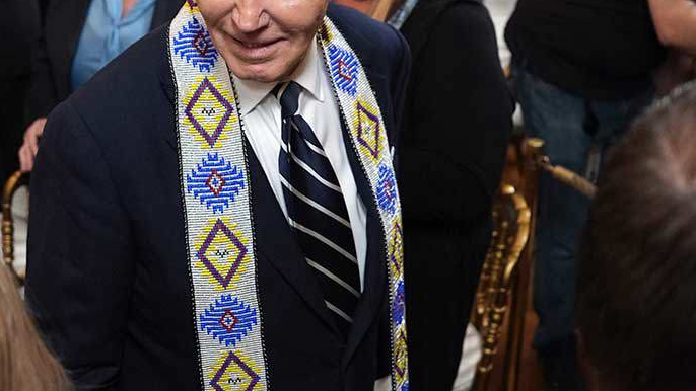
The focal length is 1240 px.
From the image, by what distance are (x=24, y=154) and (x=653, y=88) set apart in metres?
1.73

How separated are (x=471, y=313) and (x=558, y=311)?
1.12m

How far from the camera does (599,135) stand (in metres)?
3.37

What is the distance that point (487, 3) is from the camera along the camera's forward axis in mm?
5258

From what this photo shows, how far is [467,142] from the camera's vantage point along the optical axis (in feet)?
6.64

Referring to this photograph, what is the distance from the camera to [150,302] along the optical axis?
1.57m

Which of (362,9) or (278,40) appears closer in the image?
(278,40)

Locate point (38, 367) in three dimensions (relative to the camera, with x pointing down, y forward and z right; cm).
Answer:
(15, 111, -27)

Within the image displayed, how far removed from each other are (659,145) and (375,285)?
2.84 feet

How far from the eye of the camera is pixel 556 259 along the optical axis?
11.5 ft

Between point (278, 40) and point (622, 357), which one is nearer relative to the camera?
point (622, 357)

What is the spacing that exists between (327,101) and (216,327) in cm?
34

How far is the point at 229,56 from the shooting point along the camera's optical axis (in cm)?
155

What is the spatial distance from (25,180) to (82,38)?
0.38 metres

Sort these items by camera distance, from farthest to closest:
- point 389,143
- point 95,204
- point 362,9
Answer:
point 362,9
point 389,143
point 95,204

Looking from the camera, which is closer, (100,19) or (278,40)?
(278,40)

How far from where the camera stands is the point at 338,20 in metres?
1.78

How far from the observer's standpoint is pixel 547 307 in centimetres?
355

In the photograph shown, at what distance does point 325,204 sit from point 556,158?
1951mm

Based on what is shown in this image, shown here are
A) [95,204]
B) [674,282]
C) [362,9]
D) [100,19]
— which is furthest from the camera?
[100,19]

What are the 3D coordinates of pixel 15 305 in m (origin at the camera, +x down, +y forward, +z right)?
(0.09, 1.07, -0.28)

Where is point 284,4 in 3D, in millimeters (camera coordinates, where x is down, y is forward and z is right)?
(-234, 1510, -78)

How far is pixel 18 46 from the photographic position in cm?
407
